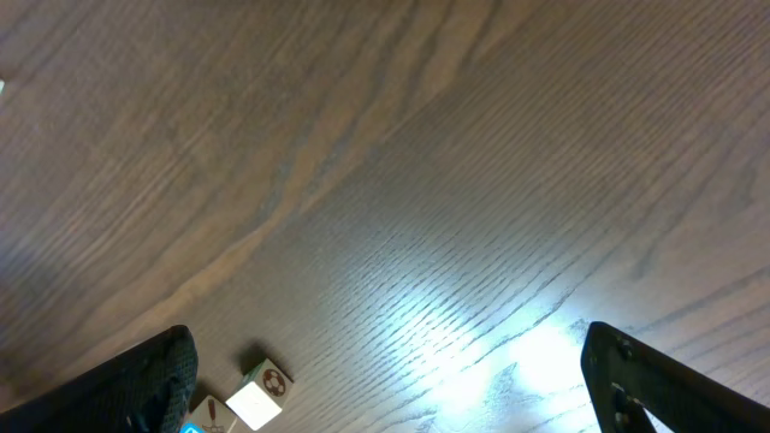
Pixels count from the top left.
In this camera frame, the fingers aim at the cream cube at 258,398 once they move down.
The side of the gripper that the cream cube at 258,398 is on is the left.
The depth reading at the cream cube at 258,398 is 27 centimetres.
